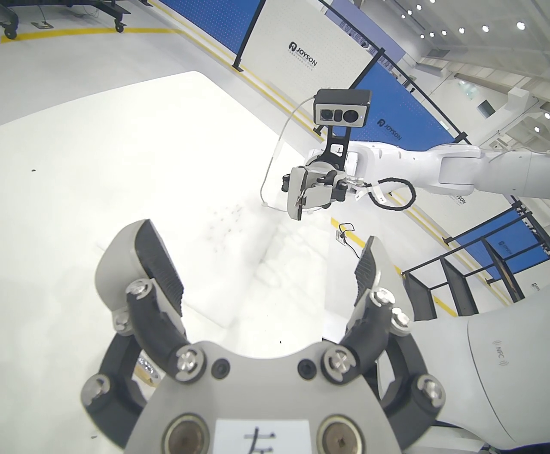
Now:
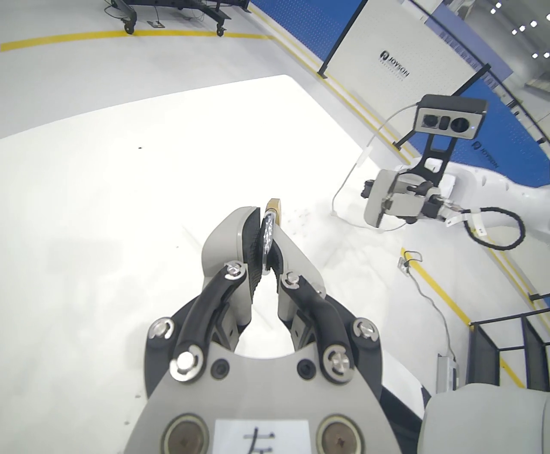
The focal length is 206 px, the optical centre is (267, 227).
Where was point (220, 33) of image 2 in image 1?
[119, 29]
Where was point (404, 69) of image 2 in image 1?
[312, 58]
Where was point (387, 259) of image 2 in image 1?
[320, 235]
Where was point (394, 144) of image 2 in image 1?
[314, 130]
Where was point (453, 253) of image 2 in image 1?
[377, 217]
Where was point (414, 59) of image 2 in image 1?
[319, 49]
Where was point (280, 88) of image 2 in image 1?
[191, 85]
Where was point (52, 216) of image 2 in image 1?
out of view
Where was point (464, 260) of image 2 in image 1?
[387, 222]
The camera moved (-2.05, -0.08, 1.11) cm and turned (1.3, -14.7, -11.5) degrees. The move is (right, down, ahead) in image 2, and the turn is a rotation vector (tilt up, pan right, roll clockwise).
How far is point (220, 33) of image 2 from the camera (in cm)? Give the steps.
Match in image 1: (119, 29)
Lens distortion: too large to triangulate
Depth ≈ 199.6 cm
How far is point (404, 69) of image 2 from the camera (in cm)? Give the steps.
Match in image 1: (312, 58)
Lens distortion: too large to triangulate
Depth ≈ 213.5 cm
